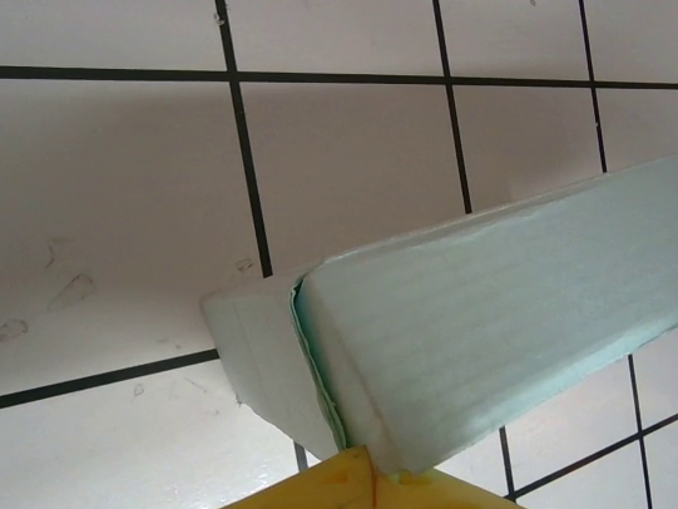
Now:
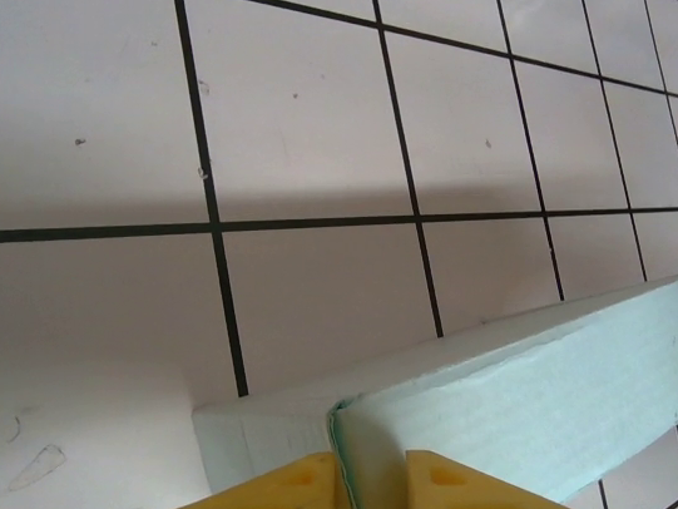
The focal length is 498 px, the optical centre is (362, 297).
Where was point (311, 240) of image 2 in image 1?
[332, 95]
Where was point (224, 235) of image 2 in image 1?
[243, 85]
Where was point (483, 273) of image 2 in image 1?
[517, 144]
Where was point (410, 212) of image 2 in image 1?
[440, 73]
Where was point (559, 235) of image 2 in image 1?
[605, 107]
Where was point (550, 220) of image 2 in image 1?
[598, 91]
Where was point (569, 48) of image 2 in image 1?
out of view
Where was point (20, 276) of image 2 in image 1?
[44, 113]
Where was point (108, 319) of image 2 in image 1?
[129, 161]
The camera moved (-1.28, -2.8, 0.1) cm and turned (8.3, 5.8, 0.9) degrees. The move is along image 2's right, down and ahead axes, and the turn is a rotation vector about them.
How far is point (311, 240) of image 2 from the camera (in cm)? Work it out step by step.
Match in image 1: (332, 95)
Lens distortion: small
Without the rotation = (332, 95) rotated by (-8.3, -5.8, -0.9) degrees = (281, 174)
Shift in y = 174 - 240 = -66 px
Pixels from centre = 174 - 297 = -123 px
Depth = (focal length * move down - pixels from centre * move ahead) / shift = (498 * (-2.8) - (-123) * 0.1) / (-66) = (-1394.4 - (-12.3)) / (-66) = -1382.1 / (-66) = 20.9 cm
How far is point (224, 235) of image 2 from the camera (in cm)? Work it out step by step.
Match in image 1: (243, 85)
Lens distortion: small
Without the rotation = (243, 85) rotated by (-8.3, -5.8, -0.9) degrees = (193, 163)
Shift in y = 163 - 235 = -72 px
Pixels from centre = 163 - 297 = -134 px
Depth = (focal length * move down - pixels from centre * move ahead) / shift = (498 * (-2.8) - (-134) * 0.1) / (-72) = (-1394.4 - (-13.4)) / (-72) = -1381 / (-72) = 19.2 cm
